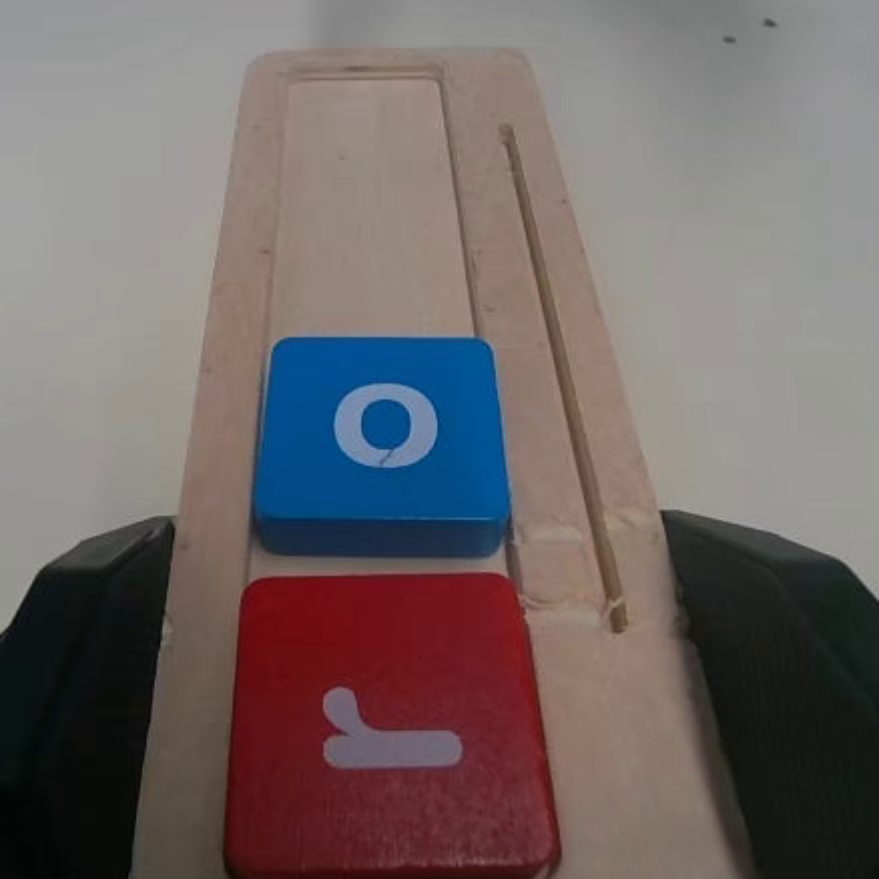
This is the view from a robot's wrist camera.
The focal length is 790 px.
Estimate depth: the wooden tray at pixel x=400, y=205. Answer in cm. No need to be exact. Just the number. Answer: 14
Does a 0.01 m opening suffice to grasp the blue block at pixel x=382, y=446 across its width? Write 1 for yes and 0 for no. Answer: 0
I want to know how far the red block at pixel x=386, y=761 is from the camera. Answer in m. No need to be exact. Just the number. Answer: 0.08
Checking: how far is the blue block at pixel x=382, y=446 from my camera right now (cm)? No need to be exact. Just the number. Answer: 10
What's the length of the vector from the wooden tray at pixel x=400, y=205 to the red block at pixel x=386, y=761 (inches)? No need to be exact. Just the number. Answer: 4
